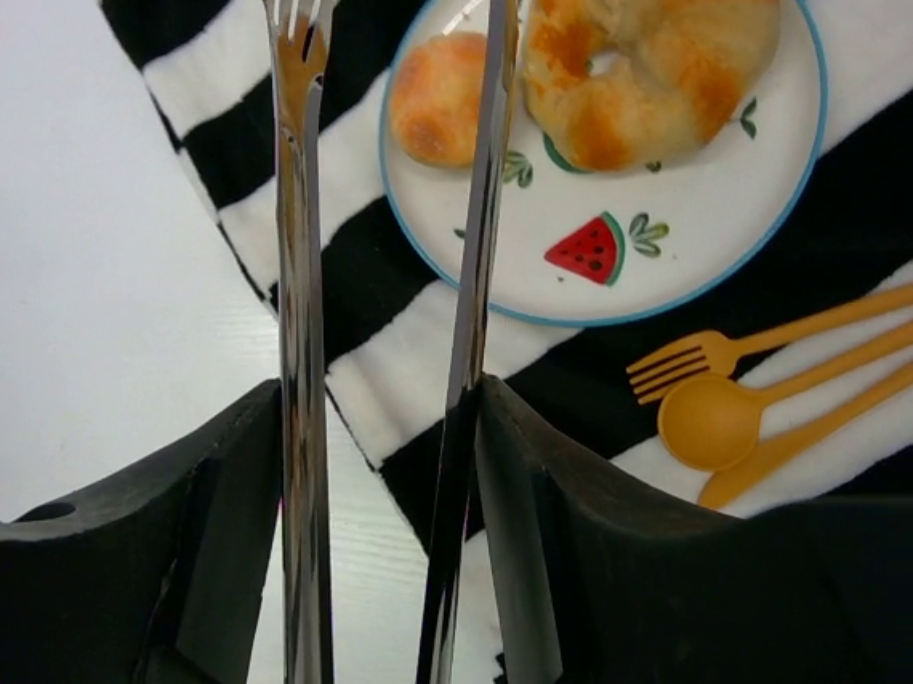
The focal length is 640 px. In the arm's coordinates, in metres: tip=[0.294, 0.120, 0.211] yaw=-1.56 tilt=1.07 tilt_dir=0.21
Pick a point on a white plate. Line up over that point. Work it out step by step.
White plate: pixel (723, 202)
Spot straight below the gripper: (521, 398)
Error right in the picture ≈ 0.098 m
Error up in the picture ≈ 0.086 m
Picture right, in the arm's axes = (cos(yaw), sin(yaw)) = (cos(-1.56), sin(-1.56)) = (0.011, -1.000)
Picture up, in the arm's axes = (-sin(yaw), cos(yaw)) = (1.000, 0.011)
Move = error right × picture right + error up × picture up = 0.098 × (0.011, -1.000) + 0.086 × (1.000, 0.011) = (0.087, -0.097) m
New position = tip + move = (0.294, 0.120) + (0.087, -0.097) = (0.381, 0.023) m
Distance to move = √(0.087² + (-0.097)²) = 0.130 m
Lined up already (within 0.02 m)? 0.130 ≥ 0.02, so no
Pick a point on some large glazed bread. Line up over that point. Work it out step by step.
Large glazed bread: pixel (683, 2)
Spot straight below the gripper: (521, 398)
Error right in the picture ≈ 0.085 m
Error up in the picture ≈ 0.159 m
Picture right, in the arm's axes = (cos(yaw), sin(yaw)) = (cos(-1.56), sin(-1.56)) = (0.011, -1.000)
Picture up, in the arm's axes = (-sin(yaw), cos(yaw)) = (1.000, 0.011)
Move = error right × picture right + error up × picture up = 0.085 × (0.011, -1.000) + 0.159 × (1.000, 0.011) = (0.160, -0.083) m
New position = tip + move = (0.294, 0.120) + (0.160, -0.083) = (0.454, 0.037) m
Distance to move = √(0.160² + (-0.083)²) = 0.180 m
Lined up already (within 0.02 m)? 0.180 ≥ 0.02, so no
